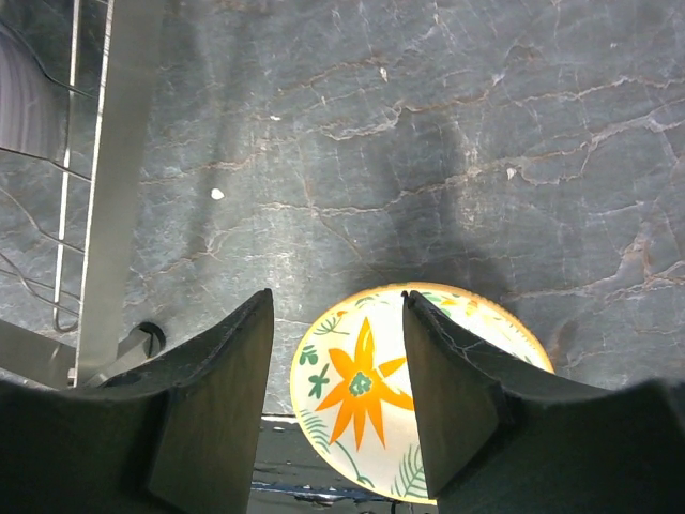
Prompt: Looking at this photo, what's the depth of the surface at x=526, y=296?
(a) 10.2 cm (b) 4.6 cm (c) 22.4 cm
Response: (c)

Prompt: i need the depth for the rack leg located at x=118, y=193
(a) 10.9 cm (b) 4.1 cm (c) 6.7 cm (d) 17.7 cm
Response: (d)

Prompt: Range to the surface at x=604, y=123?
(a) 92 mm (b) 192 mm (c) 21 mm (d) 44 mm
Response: (b)

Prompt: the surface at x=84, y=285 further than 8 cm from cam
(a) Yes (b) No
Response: (a)

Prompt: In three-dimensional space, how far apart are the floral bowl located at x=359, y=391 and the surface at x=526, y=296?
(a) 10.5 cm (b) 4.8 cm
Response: (a)

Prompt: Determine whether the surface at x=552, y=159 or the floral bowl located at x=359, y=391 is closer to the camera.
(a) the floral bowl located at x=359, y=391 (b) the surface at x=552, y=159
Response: (b)

